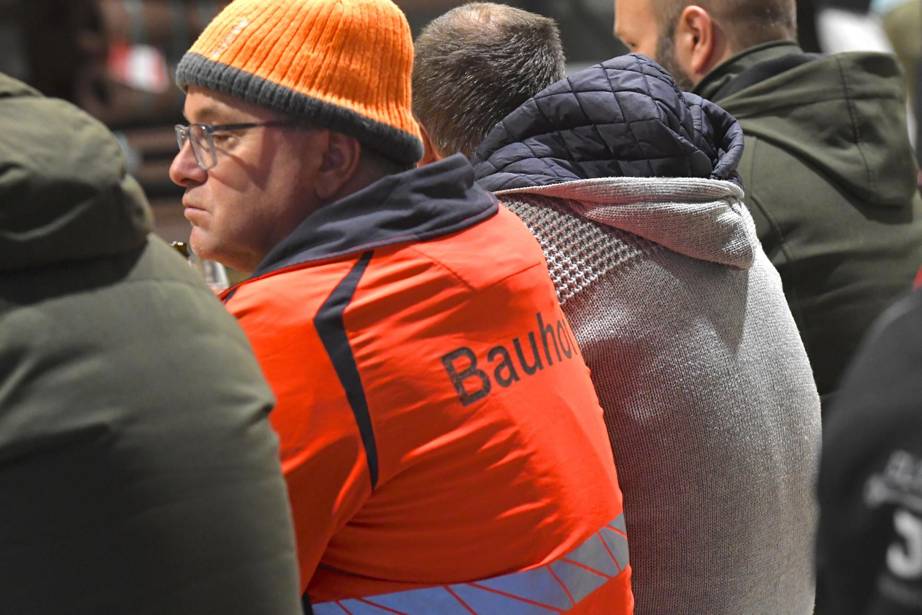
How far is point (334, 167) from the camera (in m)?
3.585
